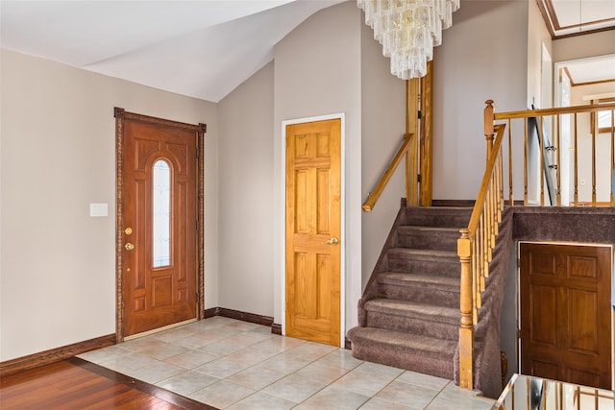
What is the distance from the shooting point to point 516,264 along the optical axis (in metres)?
4.40

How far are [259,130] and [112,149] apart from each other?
1.62 meters

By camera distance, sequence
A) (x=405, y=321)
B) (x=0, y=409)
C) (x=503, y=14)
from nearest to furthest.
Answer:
1. (x=0, y=409)
2. (x=405, y=321)
3. (x=503, y=14)

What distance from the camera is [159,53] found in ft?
14.2

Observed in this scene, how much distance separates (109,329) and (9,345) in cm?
89

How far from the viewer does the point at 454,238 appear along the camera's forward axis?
179 inches

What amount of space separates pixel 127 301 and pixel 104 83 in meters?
2.18

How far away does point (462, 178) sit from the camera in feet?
17.3

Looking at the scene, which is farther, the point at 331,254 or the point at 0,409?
the point at 331,254

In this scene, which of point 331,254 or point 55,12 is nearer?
point 55,12

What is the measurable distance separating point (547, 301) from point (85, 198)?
15.9 feet

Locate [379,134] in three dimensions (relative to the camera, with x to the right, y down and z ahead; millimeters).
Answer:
(727, -713, 4547)

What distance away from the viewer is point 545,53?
18.9ft

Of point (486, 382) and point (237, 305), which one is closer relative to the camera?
point (486, 382)

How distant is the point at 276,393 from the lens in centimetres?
326

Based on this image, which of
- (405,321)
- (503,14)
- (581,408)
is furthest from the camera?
(503,14)

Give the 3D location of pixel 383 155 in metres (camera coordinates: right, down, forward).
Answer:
(0.80, -0.52, 4.66)

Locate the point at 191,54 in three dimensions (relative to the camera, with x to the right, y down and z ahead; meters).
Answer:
(-1.17, -1.53, 4.53)

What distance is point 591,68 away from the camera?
6.54 metres

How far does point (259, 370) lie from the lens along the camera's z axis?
3.71 meters

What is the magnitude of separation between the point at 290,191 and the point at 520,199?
2534mm

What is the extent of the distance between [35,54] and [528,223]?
4585 mm

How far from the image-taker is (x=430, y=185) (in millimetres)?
5418
